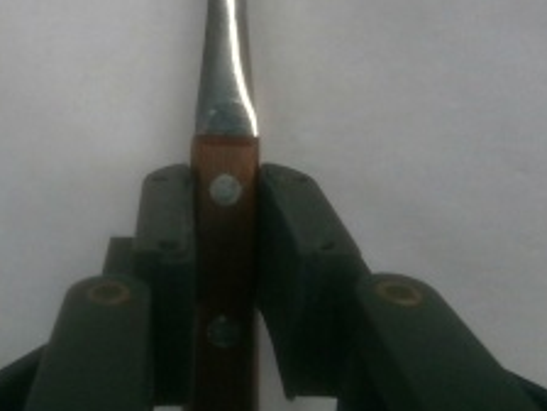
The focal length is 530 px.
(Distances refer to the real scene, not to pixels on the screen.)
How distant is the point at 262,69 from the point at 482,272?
2.65 inches

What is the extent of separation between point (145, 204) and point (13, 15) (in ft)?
0.207

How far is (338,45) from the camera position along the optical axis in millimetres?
121

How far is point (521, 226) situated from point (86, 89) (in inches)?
4.04

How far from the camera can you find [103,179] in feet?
0.381

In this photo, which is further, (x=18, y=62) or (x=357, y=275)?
(x=18, y=62)

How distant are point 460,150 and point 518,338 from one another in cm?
4.5

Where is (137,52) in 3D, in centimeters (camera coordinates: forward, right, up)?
(11.5, -3.0, 3.4)

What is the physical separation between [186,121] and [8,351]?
0.067m

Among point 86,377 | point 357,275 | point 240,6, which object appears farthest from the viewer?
point 240,6

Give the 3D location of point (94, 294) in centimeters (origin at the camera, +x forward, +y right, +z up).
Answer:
(6.5, -2.3, -1.1)

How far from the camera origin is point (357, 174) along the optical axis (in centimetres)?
12.4

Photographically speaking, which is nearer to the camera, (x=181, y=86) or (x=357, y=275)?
(x=357, y=275)

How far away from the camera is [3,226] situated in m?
0.113

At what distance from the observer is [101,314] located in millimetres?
62

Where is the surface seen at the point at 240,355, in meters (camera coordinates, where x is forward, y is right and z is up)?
(0.091, -0.006, -0.025)

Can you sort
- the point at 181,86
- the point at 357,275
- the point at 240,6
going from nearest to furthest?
the point at 357,275
the point at 240,6
the point at 181,86

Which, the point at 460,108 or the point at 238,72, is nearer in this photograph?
the point at 238,72

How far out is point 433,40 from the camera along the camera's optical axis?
0.409 ft

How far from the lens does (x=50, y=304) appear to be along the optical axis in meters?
0.117

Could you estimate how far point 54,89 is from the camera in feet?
0.369

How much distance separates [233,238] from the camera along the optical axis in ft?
0.296
